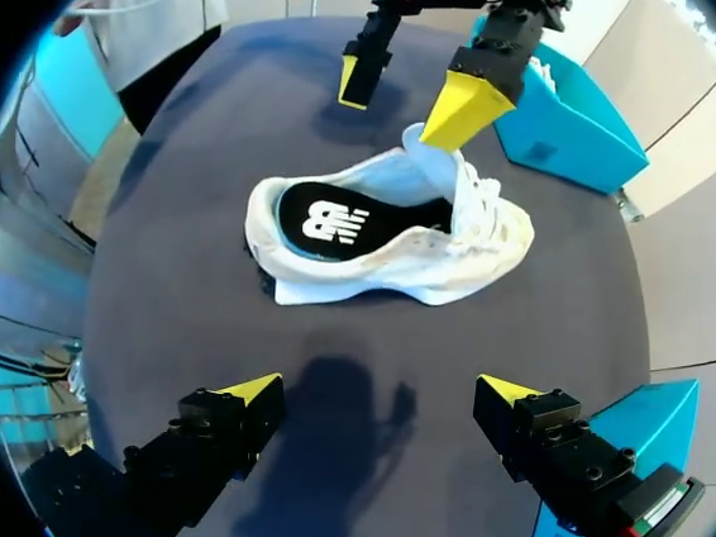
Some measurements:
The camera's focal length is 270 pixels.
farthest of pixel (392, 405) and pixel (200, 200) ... pixel (200, 200)
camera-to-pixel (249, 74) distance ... 38cm
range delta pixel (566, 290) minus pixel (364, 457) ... 7cm
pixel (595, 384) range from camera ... 24cm
